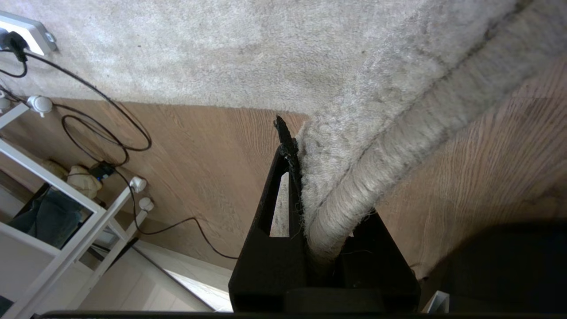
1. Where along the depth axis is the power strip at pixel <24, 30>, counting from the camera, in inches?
21.3
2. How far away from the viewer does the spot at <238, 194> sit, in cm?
81.4
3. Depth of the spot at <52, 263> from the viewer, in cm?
77.7
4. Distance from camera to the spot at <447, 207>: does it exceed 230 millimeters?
Yes
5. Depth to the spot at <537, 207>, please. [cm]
47.5
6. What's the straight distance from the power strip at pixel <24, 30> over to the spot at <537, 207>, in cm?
97.1
